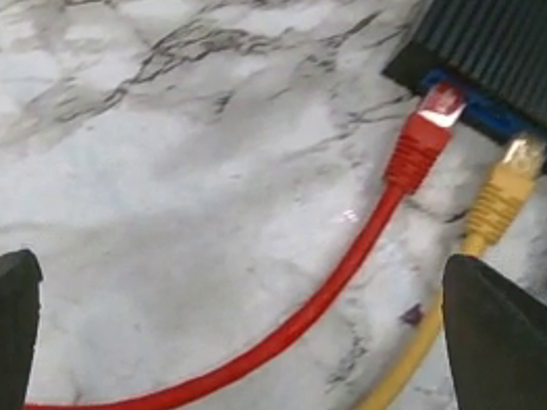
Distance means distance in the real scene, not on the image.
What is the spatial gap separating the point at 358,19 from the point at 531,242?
88 millimetres

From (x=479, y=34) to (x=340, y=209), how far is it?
0.065 m

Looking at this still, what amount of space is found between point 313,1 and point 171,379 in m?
0.123

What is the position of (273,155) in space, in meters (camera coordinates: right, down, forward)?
(0.000, -0.015, 0.244)

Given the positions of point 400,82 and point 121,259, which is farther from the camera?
point 400,82

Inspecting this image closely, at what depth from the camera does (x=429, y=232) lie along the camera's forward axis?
24.7cm

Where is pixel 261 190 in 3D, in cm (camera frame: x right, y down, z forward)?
(-0.4, -0.4, 24.1)

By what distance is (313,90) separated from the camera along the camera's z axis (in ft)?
0.821

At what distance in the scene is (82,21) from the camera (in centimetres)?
24.3

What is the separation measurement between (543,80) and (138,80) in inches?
4.68

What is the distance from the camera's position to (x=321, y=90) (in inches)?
9.87

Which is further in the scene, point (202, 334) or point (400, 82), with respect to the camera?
point (400, 82)

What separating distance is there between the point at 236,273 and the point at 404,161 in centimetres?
5.8

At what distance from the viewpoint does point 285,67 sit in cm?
25.0

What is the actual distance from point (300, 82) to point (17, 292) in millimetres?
136

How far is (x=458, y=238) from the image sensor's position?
0.814ft

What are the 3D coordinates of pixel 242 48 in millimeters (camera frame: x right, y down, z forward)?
(-10, -48, 249)

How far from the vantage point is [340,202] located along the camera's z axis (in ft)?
0.801

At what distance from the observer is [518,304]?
4.54 inches

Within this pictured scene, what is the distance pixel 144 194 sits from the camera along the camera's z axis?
0.235m

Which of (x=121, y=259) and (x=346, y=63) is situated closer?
(x=121, y=259)
